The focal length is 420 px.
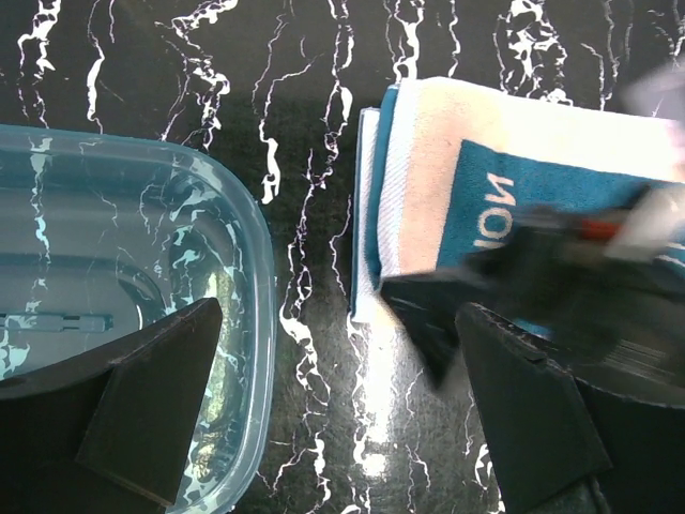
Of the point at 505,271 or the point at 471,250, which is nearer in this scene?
the point at 505,271

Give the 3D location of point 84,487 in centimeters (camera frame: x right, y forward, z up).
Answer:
(-4.7, 7.5, -4.1)

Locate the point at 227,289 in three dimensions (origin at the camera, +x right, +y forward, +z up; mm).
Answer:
(-93, 333, -23)

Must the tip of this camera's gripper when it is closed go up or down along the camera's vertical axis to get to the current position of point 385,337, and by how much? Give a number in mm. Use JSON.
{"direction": "down", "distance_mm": 44}

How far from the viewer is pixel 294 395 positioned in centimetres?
34.0

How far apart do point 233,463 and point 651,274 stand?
0.796 ft

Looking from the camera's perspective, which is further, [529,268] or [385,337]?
[385,337]

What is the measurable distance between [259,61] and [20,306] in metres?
0.267

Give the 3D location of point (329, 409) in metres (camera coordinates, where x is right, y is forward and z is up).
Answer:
(-0.012, 0.343, -0.122)

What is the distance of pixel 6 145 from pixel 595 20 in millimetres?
464

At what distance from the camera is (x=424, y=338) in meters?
0.212

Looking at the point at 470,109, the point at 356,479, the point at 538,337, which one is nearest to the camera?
the point at 538,337

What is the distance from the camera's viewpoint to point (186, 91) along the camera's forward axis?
32.9 centimetres

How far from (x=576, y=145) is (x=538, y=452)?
0.320 metres

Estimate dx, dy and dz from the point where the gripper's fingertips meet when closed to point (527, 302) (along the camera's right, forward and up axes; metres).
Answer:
(0.072, 0.011, 0.003)

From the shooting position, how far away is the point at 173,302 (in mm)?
329

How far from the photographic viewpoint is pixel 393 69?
1.123ft

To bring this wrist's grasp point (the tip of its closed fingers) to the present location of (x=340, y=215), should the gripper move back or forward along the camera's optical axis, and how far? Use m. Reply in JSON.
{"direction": "forward", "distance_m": 0.192}

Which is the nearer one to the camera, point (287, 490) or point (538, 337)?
point (538, 337)

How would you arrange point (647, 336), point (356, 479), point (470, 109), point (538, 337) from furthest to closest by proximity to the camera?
point (356, 479) → point (470, 109) → point (647, 336) → point (538, 337)

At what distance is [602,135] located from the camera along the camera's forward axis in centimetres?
34.7

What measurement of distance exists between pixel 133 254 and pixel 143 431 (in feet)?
0.867

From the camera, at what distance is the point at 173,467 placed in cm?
11.2

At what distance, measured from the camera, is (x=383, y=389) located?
0.346m

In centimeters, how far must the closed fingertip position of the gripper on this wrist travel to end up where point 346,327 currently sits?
19.7

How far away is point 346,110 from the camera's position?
0.340 metres

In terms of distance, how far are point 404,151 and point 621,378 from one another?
0.852 ft
